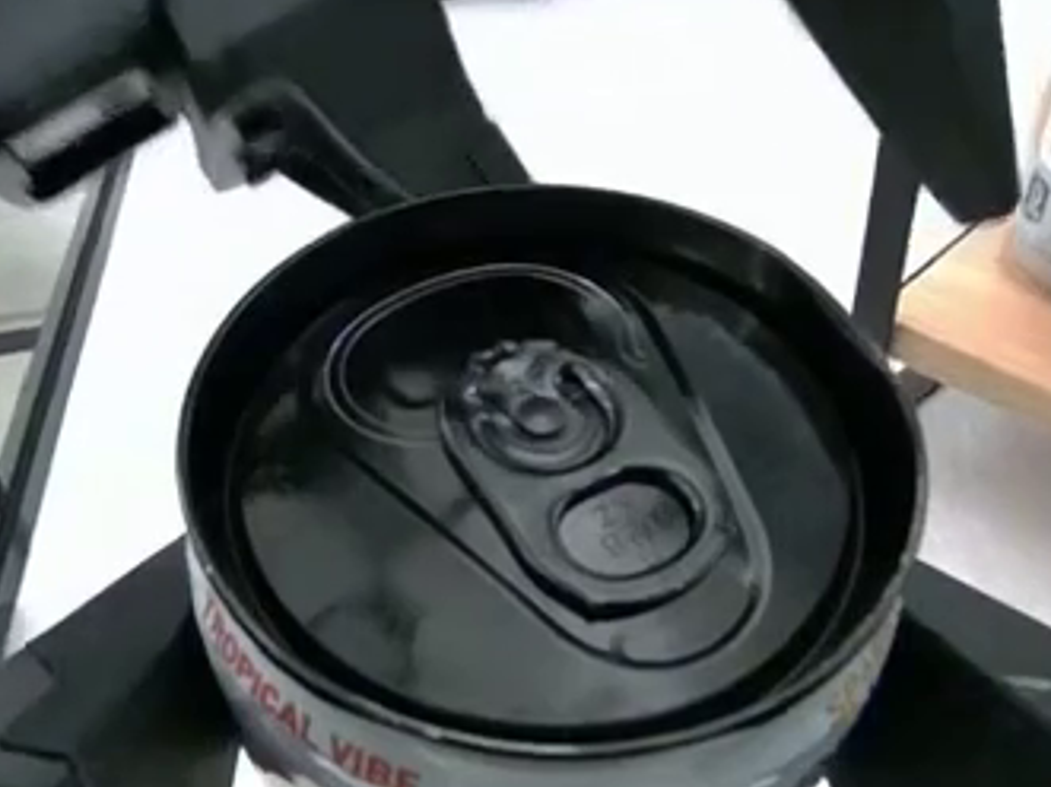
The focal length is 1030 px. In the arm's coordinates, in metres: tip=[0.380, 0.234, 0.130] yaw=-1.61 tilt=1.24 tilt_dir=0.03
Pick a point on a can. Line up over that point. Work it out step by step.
Can: at (554, 468)
Where the gripper would land: (529, 577)
Error right in the image ≈ 0.005 m
Error up in the image ≈ -0.016 m (measured parallel to the ground, though from here the point appears above the landing spot)
Image right, in the arm's axes = (cos(yaw), sin(yaw)) = (cos(-1.61), sin(-1.61)) = (-0.039, -0.999)
Image up, in the arm's axes = (-sin(yaw), cos(yaw)) = (0.999, -0.039)
Move = error right × image right + error up × image up = 0.005 × (-0.039, -0.999) + (-0.016) × (0.999, -0.039) = (-0.016, -0.004) m
Goal = tip + move = (0.380, 0.234) + (-0.016, -0.004) = (0.364, 0.230) m
Length of the move = √((-0.016)² + (-0.004)²) = 0.016 m
Lined up before moving (within 0.02 m)? 0.016 < 0.02, so yes
